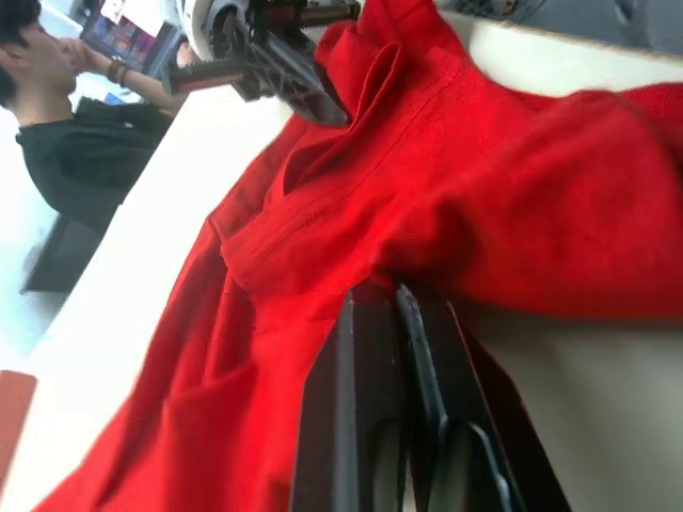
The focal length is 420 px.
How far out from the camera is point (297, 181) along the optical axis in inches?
7.13

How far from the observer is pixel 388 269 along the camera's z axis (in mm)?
88

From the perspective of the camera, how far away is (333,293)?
130 mm

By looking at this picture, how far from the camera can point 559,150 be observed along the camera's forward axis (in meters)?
0.072

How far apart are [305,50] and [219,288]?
119mm

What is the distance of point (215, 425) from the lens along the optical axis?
0.496ft

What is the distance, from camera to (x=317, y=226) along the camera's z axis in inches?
6.06

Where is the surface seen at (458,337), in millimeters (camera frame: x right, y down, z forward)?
(19, 13, 67)

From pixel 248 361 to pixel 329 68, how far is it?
0.434 feet

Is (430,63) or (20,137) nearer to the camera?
(430,63)

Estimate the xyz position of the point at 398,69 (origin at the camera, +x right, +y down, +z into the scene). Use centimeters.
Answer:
(2.3, -7.1, 16.0)

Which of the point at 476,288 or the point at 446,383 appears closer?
the point at 446,383

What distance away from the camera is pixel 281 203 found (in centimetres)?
17.5

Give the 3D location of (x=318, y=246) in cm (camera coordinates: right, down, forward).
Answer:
(-0.7, -0.3, 14.9)

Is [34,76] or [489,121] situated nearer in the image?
[489,121]

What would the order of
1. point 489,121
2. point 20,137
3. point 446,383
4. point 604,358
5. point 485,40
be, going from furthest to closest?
point 20,137 > point 485,40 > point 489,121 > point 604,358 > point 446,383

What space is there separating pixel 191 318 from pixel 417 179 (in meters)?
0.127

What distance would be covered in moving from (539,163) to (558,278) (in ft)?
0.067

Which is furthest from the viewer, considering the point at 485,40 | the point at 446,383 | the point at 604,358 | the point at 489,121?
the point at 485,40

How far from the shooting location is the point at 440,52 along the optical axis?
15.6 cm

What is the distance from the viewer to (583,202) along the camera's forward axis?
0.069 meters

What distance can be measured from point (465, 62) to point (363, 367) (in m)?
0.126
